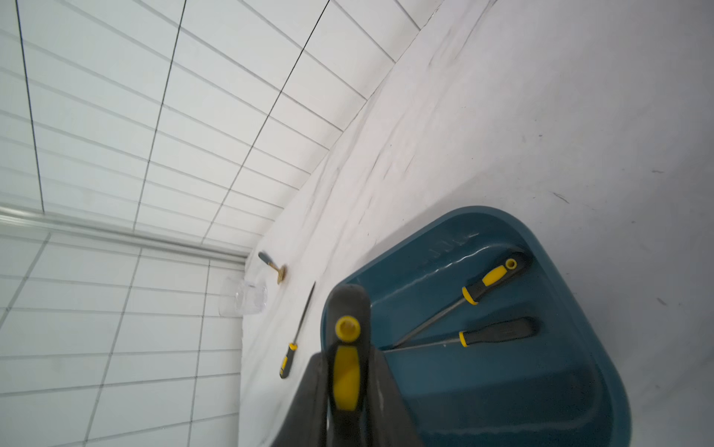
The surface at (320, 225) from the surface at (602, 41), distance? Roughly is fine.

Approx. 43cm.

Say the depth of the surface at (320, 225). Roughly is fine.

Approx. 50cm.

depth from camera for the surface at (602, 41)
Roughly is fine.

Approx. 21cm.

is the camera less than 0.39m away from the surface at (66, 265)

No.

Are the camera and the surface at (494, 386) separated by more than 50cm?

No.

